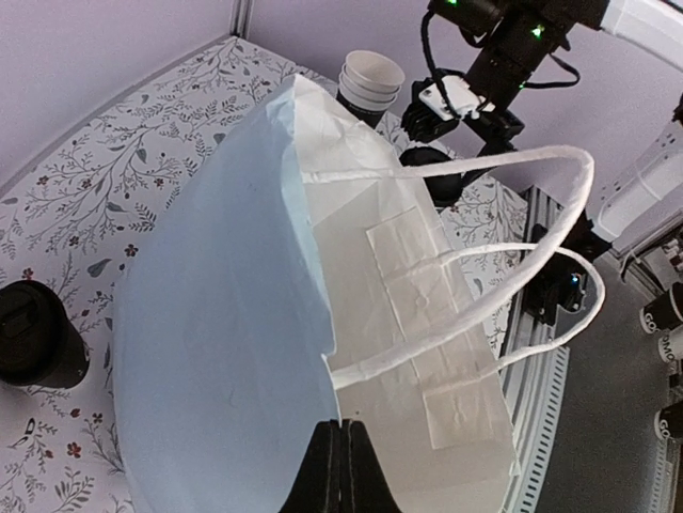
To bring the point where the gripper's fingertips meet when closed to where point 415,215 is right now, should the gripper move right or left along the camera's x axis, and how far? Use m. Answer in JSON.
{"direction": "right", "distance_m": 0.049}

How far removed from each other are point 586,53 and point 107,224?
766mm

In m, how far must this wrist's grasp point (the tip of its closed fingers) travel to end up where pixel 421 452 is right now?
0.128

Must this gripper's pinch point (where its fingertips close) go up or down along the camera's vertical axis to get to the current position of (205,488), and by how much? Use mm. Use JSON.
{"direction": "down", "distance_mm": 60}

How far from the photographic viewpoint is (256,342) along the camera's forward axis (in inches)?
4.84

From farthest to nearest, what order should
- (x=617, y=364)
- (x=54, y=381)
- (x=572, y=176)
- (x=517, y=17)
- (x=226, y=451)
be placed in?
(x=572, y=176)
(x=617, y=364)
(x=517, y=17)
(x=54, y=381)
(x=226, y=451)

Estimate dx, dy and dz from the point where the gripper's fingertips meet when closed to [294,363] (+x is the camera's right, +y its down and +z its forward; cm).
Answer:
(-1.4, -1.7, 1.6)

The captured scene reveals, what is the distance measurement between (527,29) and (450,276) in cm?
24.8

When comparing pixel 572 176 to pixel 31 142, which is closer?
pixel 31 142

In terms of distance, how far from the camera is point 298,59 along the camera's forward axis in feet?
2.313

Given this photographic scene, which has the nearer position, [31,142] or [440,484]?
[440,484]

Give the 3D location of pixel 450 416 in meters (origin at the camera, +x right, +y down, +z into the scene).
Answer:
(0.066, 0.096, 0.191)

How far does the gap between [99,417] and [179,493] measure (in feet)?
0.675

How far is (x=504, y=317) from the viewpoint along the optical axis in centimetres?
48.9

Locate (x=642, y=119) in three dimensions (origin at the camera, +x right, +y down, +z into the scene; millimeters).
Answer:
(553, -240, 469)

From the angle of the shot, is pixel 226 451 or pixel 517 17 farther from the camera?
pixel 517 17

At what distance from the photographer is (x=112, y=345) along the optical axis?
32.7 centimetres

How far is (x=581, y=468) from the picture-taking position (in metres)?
0.392

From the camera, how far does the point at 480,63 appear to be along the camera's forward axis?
314 mm

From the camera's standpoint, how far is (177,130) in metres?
0.493

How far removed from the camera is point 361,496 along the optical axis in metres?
0.059

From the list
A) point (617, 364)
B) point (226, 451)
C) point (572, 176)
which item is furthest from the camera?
point (572, 176)

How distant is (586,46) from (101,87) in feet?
2.632

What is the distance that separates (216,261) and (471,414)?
0.162m

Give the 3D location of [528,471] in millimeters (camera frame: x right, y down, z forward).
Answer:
(251, 290, 375)

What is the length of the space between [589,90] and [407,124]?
453mm

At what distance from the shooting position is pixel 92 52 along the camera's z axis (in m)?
0.407
